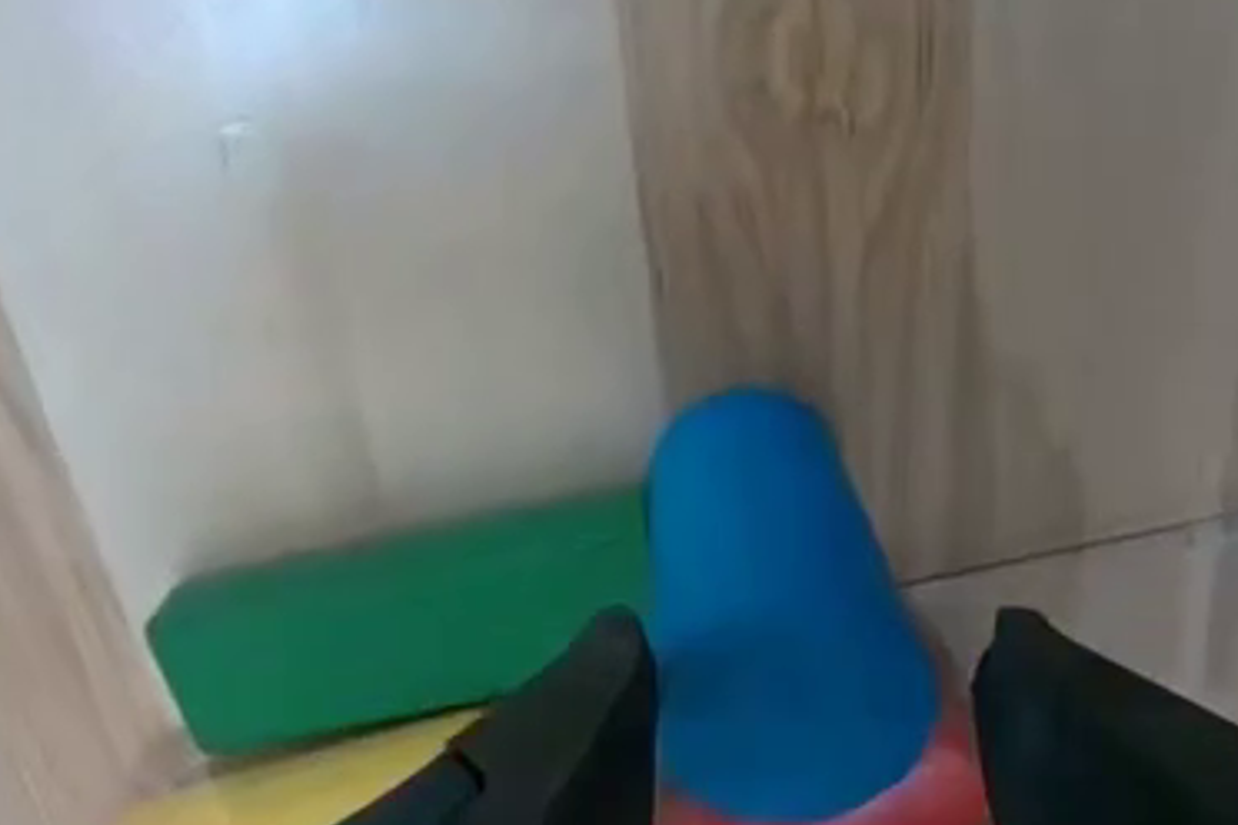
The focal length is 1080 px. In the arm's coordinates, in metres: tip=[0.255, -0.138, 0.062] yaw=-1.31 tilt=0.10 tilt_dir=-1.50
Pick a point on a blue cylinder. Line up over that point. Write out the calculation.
Blue cylinder: at (793, 663)
Going straight down, the gripper lands at: (811, 667)
Gap right in the picture: about -0.002 m
Gap up in the picture: about 0.001 m
Picture right, in the arm's axes = (cos(yaw), sin(yaw)) = (cos(-1.31), sin(-1.31)) = (0.258, -0.966)
Picture up, in the arm's axes = (-sin(yaw), cos(yaw)) = (0.966, 0.258)
Move = gap right * picture right + gap up * picture up = -0.002 * (0.258, -0.966) + 0.001 * (0.966, 0.258) = (0.000, 0.002) m
Goal = tip + move = (0.255, -0.138) + (0.000, 0.002) = (0.255, -0.136) m
Distance to move = sqrt(0.000^2 + 0.002^2) = 0.002 m
Lined up to begin with (within 0.02 m)? 0.002 < 0.02, so yes
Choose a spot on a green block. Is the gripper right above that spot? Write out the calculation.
Green block: at (394, 630)
Going straight down, the gripper lands at: (811, 667)
Gap right in the picture: about -0.051 m
Gap up in the picture: about -0.018 m (measured parallel to the ground, though from here the point appears above the landing spot)
Picture right, in the arm's axes = (cos(yaw), sin(yaw)) = (cos(-1.31), sin(-1.31)) = (0.258, -0.966)
Picture up, in the arm's axes = (-sin(yaw), cos(yaw)) = (0.966, 0.258)
Move = gap right * picture right + gap up * picture up = -0.051 * (0.258, -0.966) + (-0.018) * (0.966, 0.258) = (-0.031, 0.045) m
Goal = tip + move = (0.255, -0.138) + (-0.031, 0.045) = (0.224, -0.093) m
Distance to move = sqrt((-0.031)^2 + 0.045^2) = 0.055 m
Lined up (within 0.02 m)? 0.055 >= 0.02, so no
